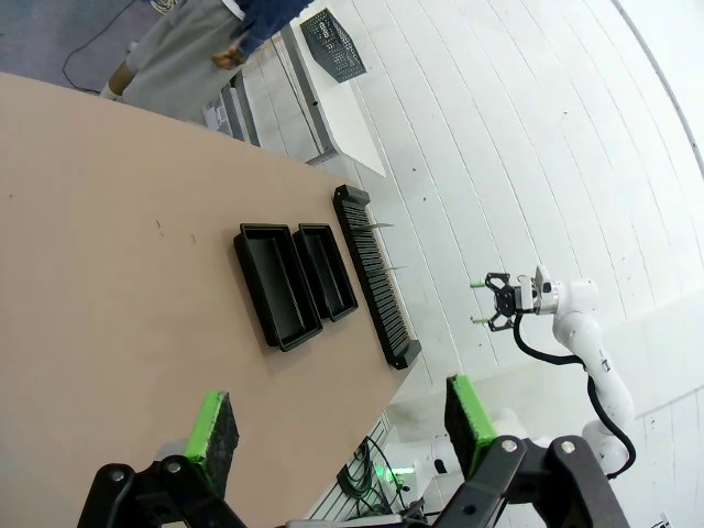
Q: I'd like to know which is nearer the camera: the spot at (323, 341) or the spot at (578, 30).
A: The spot at (323, 341)
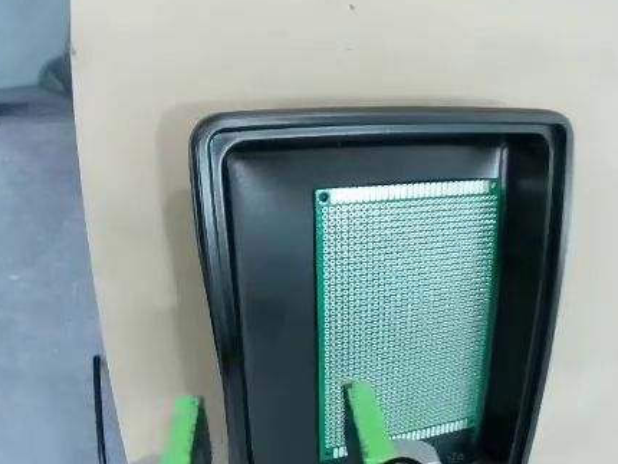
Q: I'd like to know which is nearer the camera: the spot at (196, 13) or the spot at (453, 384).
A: The spot at (196, 13)
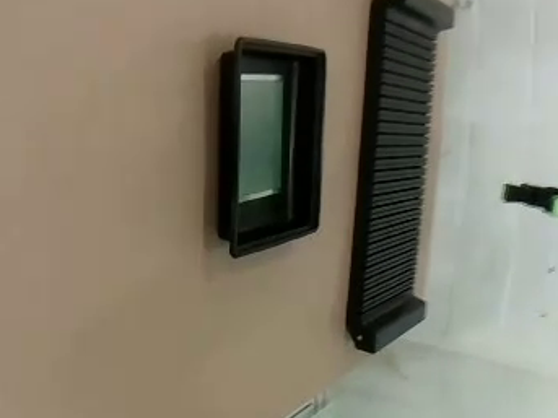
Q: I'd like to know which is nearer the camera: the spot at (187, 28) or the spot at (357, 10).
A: The spot at (187, 28)
